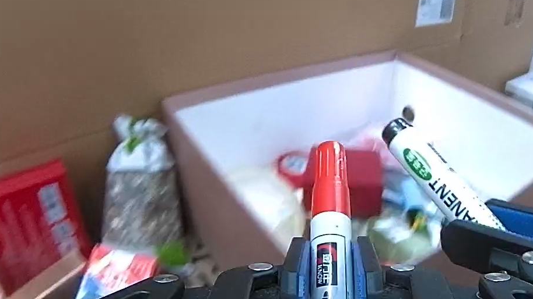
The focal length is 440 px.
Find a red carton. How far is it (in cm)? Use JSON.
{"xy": [20, 221], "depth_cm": 28.6}
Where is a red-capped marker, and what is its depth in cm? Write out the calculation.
Position in the image: (331, 226)
Edge pixels: (311, 254), (349, 254)
Apparent size = 349 - 311 = 38 px
True size ≈ 1.2 cm
Distance from the camera = focal length * true size / apparent size = 440 * 1.2 / 38 = 13.9 cm
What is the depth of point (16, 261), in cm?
28.8
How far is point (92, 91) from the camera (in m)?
0.329
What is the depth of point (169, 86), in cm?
37.5
